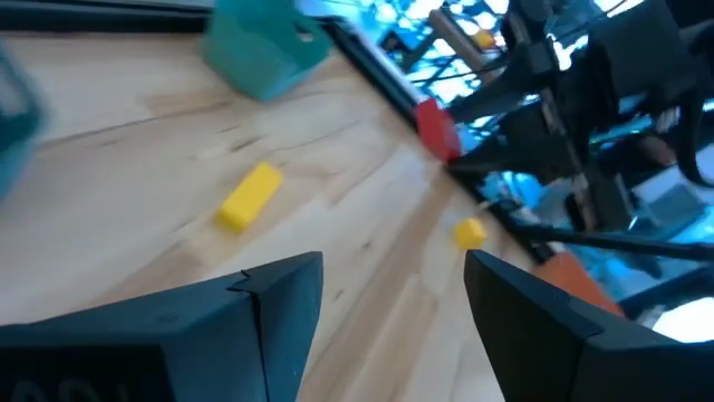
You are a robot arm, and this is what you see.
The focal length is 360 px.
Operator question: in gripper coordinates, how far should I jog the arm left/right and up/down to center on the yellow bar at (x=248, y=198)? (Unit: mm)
left 102 millimetres, then down 39 millimetres

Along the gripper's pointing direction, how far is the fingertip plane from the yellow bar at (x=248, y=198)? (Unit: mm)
180 millimetres

